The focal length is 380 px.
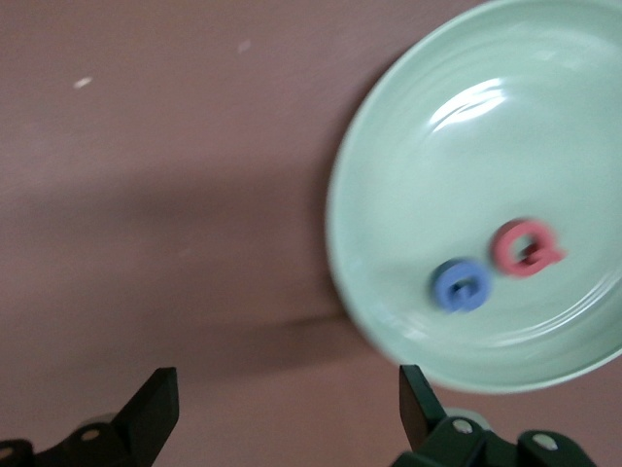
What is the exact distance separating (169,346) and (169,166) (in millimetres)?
105

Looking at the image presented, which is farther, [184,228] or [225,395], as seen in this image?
[225,395]

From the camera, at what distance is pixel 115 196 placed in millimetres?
197

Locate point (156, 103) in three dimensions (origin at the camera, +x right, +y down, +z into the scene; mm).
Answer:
(-78, -66, 187)

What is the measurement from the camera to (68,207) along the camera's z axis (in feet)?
0.649

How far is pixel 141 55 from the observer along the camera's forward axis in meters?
0.181

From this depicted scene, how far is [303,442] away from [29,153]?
0.751ft

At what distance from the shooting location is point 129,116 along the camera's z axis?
18.8 centimetres

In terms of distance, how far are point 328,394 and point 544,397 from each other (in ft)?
0.462

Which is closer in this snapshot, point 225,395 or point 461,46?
point 461,46

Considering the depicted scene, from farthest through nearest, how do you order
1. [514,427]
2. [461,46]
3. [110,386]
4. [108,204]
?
[514,427]
[110,386]
[108,204]
[461,46]

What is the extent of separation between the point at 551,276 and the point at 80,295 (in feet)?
0.881

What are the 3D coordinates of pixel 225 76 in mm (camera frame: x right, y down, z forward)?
(-43, -79, 185)

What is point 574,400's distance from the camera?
0.242 metres

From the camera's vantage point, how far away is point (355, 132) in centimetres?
17.1

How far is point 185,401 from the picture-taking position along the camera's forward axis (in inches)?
9.04

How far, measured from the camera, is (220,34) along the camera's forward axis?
181mm

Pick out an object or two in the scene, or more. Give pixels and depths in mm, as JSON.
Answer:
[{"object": "plate", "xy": [466, 145], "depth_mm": 195}, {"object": "blue letter", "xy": [460, 284], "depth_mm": 211}, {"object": "red letter", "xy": [525, 248], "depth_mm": 209}]
